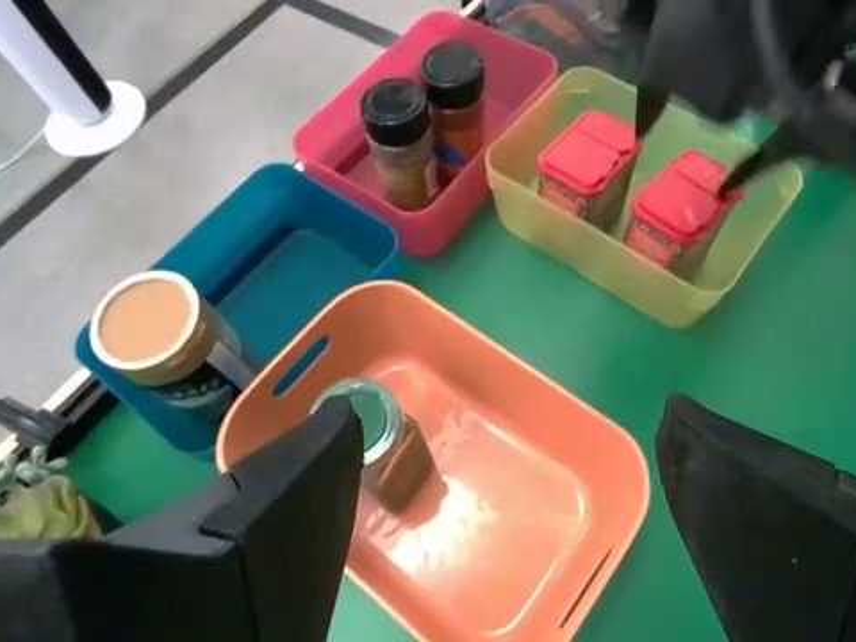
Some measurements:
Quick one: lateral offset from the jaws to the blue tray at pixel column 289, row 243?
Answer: Roughly 14 cm left for the blue tray at pixel column 289, row 243.
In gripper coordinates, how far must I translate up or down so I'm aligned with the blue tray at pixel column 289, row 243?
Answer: The TCP, moving up or down in gripper coordinates to center on the blue tray at pixel column 289, row 243, needs to go 4 cm down.
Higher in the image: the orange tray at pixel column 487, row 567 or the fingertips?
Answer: The fingertips are higher in the image.
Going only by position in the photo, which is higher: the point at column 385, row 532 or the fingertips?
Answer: In the photo, the fingertips appear higher than the point at column 385, row 532.
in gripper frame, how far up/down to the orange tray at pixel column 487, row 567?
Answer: The TCP, moving up or down in gripper coordinates to center on the orange tray at pixel column 487, row 567, needs to go 20 cm down.
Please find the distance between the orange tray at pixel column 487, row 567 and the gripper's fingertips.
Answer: 26 cm.
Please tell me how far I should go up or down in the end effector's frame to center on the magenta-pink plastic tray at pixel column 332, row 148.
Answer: Go 3 cm up.
